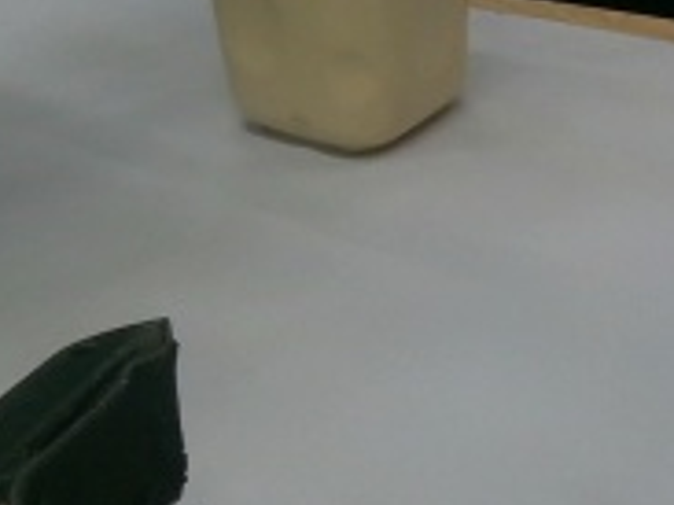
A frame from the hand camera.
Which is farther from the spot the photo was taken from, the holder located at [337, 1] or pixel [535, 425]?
holder located at [337, 1]
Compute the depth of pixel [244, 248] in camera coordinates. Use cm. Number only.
27.8
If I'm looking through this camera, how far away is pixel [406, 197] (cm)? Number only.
29.6
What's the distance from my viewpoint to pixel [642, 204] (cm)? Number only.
27.5
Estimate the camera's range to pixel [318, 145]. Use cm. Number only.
33.8
